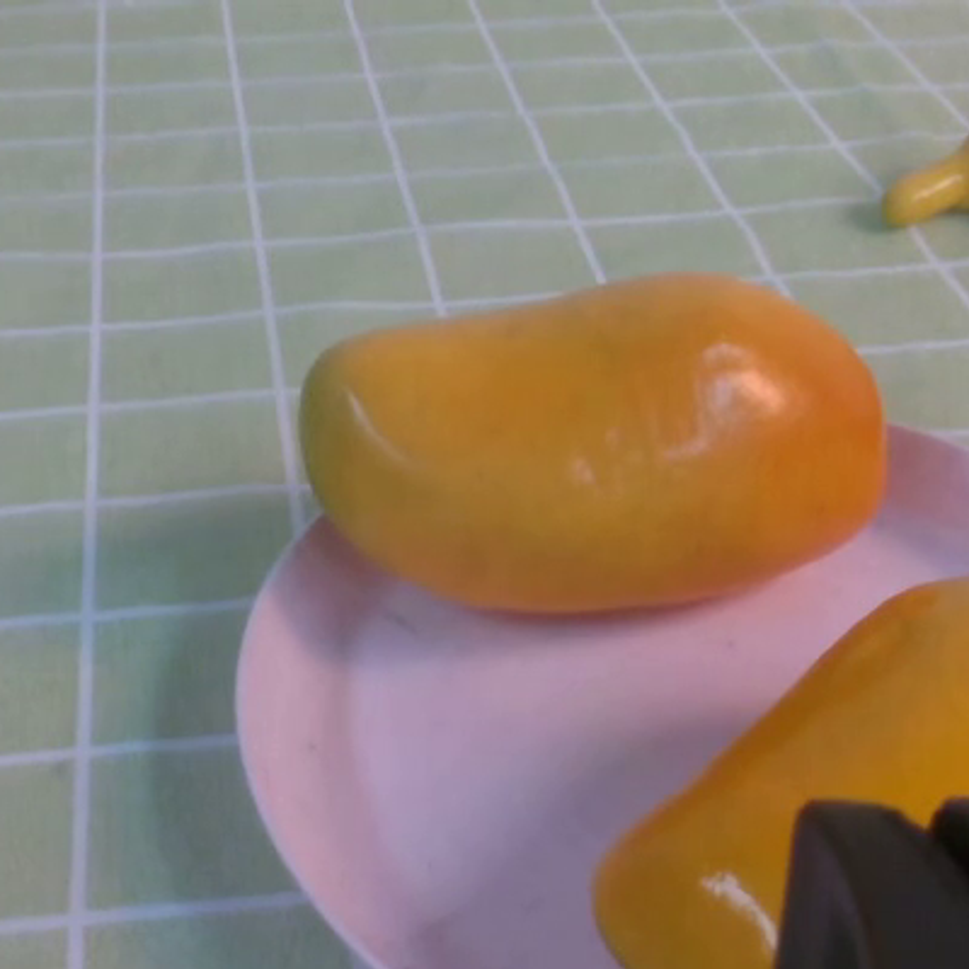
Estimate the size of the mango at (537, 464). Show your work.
Real size: about 10.9 cm
Opposite edges: (323, 508), (878, 395)
Size in the image = sqrt((878 - 323)^2 + (508 - 395)^2) = 566 px
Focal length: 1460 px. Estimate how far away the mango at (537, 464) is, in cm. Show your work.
Depth = focal length * real size / size in the image = 1460 * 10.9 / 566 = 28.1 cm
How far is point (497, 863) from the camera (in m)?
0.261
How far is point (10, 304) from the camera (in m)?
0.414
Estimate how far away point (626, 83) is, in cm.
51.1
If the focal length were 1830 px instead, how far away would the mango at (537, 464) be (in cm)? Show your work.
Depth = focal length * real size / size in the image = 1830 * 10.9 / 566 = 35.2 cm
